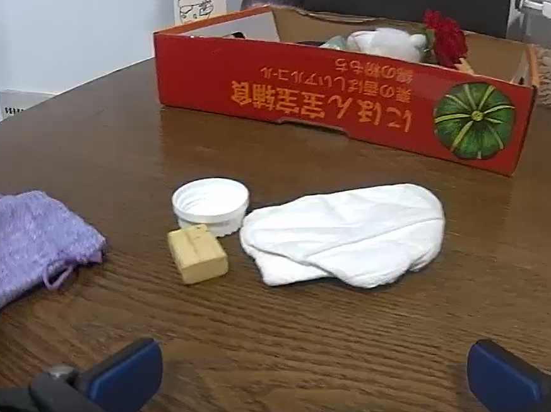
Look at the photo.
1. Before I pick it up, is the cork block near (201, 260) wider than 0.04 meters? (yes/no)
no
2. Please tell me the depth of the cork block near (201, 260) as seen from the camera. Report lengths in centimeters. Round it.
Around 20 centimeters.
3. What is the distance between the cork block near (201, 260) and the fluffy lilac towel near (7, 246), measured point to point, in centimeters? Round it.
The distance is about 11 centimeters.
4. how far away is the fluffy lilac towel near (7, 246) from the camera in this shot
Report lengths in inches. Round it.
8 inches.
